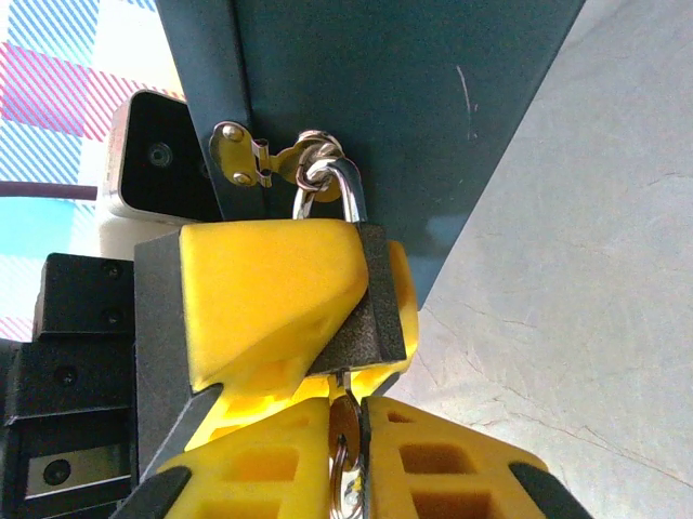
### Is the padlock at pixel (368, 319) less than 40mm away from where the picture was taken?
No

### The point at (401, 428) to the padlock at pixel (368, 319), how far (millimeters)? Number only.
20

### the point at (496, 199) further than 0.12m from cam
Yes

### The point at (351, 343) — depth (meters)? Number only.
0.081

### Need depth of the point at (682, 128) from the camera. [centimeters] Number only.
12.1

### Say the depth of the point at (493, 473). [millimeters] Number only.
60

